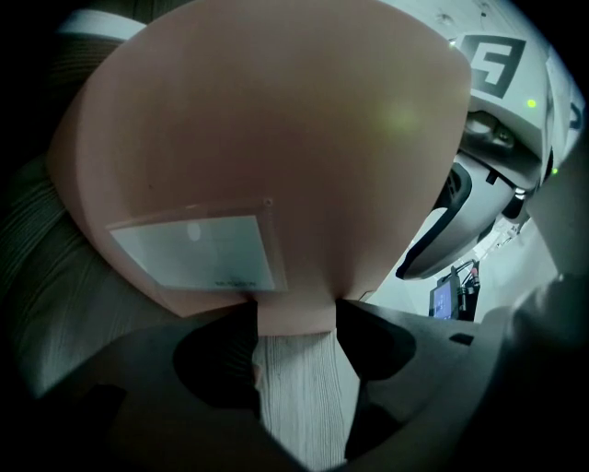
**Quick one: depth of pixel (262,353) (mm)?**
Estimated at 190 mm.

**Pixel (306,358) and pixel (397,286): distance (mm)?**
Best guess: 256 mm.

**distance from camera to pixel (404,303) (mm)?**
Roughly 245 mm from the viewpoint.

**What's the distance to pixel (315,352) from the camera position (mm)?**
Close to 193 mm.

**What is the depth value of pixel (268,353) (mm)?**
It's about 191 mm away.

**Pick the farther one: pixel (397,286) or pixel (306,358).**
Pixel (397,286), it's more distant.

